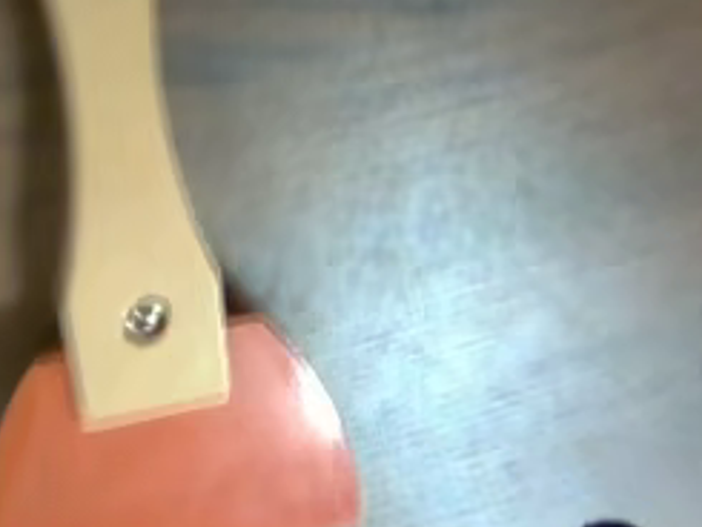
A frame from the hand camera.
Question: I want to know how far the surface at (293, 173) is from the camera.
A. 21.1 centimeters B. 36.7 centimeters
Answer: A

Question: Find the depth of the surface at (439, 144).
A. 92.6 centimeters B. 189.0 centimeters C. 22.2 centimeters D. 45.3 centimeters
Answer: C

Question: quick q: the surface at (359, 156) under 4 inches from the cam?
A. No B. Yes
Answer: A

